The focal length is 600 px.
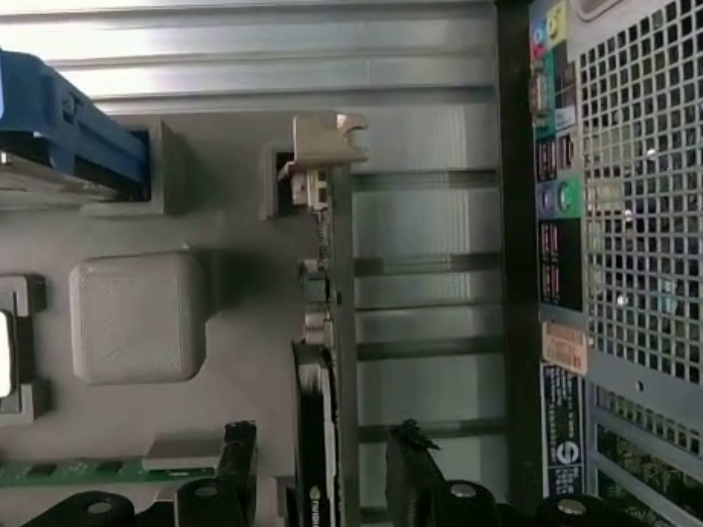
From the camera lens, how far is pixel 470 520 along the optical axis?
0.312 feet

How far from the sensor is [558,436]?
281mm

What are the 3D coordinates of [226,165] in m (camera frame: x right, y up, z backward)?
(-0.057, 0.045, -0.270)

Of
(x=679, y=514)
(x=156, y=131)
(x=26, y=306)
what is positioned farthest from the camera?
(x=26, y=306)

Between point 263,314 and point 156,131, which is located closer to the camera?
point 156,131

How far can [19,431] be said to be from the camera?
260 millimetres

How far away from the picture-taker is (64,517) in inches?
3.53

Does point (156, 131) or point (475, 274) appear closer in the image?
point (156, 131)

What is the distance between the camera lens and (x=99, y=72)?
26.6 centimetres

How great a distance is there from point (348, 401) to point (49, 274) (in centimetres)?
14.8

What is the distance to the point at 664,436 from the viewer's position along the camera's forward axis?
0.20m

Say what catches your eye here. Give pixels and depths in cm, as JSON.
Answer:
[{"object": "gray tray", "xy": [224, 233], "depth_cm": 27.1}, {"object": "graphics card", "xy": [321, 523], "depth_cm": 20.4}, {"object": "computer case", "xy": [665, 191], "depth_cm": 19.0}]

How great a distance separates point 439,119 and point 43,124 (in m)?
0.20

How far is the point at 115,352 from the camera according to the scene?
13.1 centimetres

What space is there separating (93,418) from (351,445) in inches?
4.72

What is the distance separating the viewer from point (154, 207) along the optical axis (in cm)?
22.8

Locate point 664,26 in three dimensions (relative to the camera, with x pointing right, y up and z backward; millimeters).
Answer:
(91, 70, -183)

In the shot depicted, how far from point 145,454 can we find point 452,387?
147 millimetres
